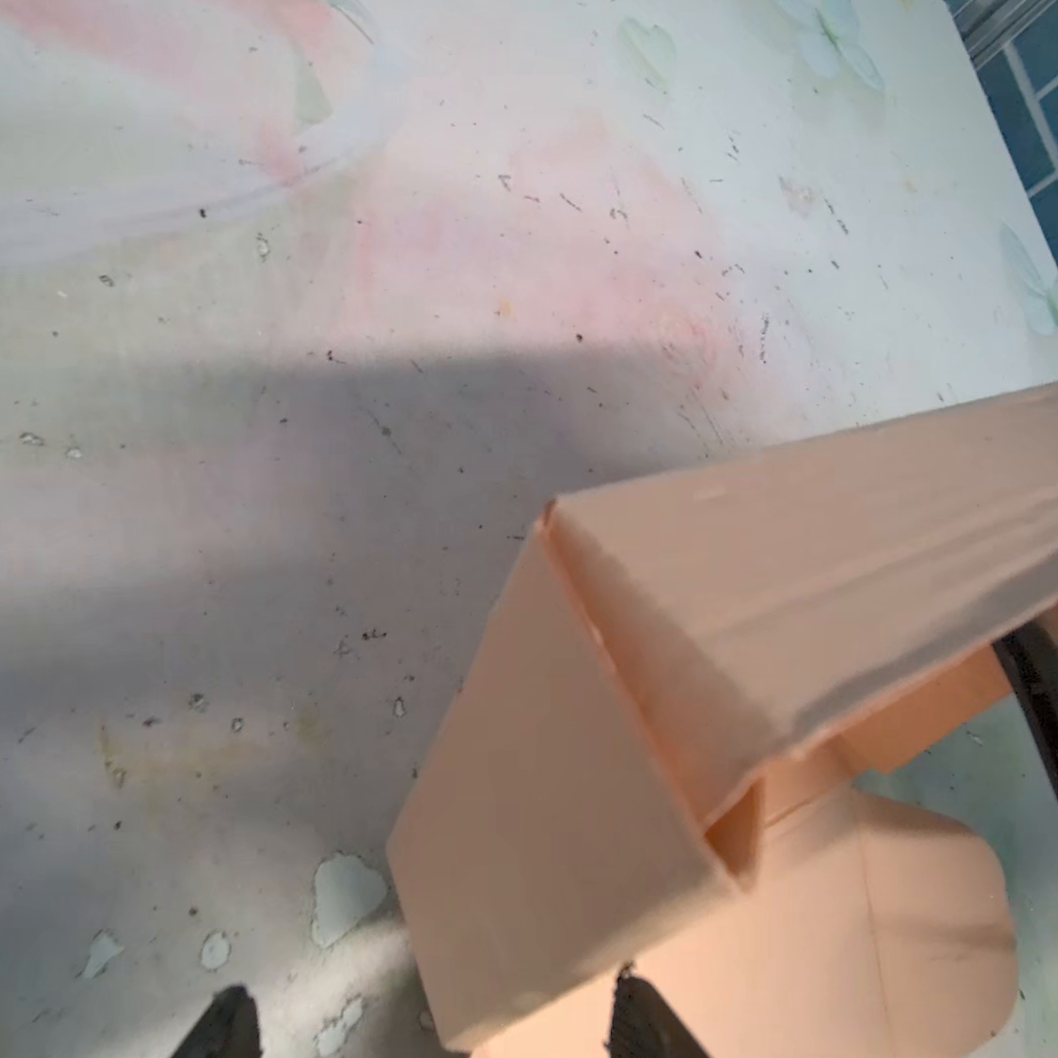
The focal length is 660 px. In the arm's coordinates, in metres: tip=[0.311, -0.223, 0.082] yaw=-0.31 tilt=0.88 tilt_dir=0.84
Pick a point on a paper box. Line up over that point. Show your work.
Paper box: pixel (841, 981)
Where the gripper would land: (299, 933)
Gap right in the image ≈ 0.178 m
Gap up in the image ≈ -0.022 m
Image right, in the arm's axes = (cos(yaw), sin(yaw)) = (cos(-0.31), sin(-0.31)) = (0.952, -0.305)
Image up, in the arm's axes = (-sin(yaw), cos(yaw)) = (0.305, 0.952)
Move = gap right · image right + gap up · image up = 0.178 · (0.952, -0.305) + (-0.022) · (0.305, 0.952) = (0.163, -0.075) m
Target = tip + move = (0.311, -0.223) + (0.163, -0.075) = (0.474, -0.298) m
Distance to move = √(0.163² + (-0.075)²) = 0.179 m
Lined up already (within 0.02 m)? 0.179 ≥ 0.02, so no
